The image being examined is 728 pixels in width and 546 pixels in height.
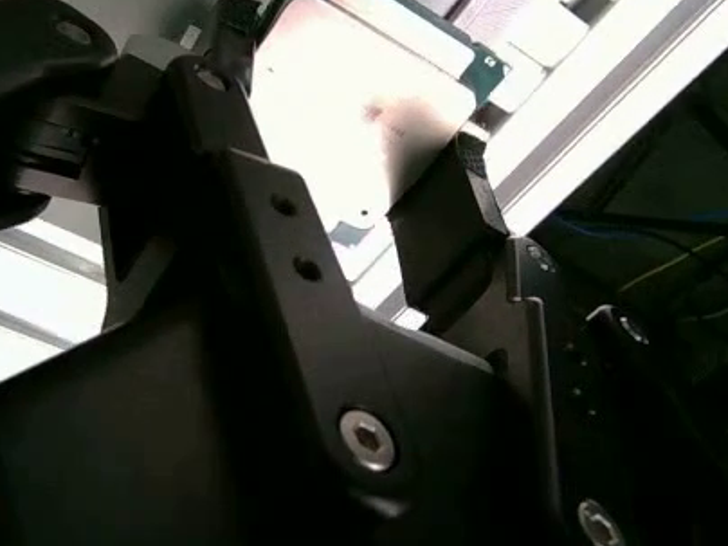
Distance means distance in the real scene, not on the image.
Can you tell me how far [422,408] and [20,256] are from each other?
187 millimetres

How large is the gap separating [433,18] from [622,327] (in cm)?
7.0

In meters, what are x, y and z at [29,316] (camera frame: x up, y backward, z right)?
(-0.016, -0.246, -0.120)

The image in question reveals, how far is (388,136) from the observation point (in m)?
0.155

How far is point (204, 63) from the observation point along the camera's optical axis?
0.117 meters

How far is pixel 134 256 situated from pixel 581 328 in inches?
2.75

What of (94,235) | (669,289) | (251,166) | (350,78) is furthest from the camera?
(669,289)

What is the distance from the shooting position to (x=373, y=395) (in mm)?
75

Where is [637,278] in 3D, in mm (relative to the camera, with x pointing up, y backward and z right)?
(-10, -1415, 513)

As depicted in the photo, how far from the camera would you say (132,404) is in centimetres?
6.8

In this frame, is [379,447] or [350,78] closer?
[379,447]

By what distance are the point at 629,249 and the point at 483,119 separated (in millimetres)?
1222

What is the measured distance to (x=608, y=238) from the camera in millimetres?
1324

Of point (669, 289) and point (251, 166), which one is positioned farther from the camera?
point (669, 289)

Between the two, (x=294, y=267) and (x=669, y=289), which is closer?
(x=294, y=267)

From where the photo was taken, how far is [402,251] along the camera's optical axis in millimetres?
163

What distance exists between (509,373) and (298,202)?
0.038 meters

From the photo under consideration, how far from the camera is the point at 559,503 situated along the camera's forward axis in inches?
3.15

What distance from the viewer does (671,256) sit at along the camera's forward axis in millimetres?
1386

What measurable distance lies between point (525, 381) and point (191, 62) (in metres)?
0.071

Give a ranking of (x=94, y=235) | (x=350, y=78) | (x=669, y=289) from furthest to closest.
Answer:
(x=669, y=289), (x=94, y=235), (x=350, y=78)

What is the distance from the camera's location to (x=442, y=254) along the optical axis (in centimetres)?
14.9

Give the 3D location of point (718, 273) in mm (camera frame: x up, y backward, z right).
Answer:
(0, -1427, 667)
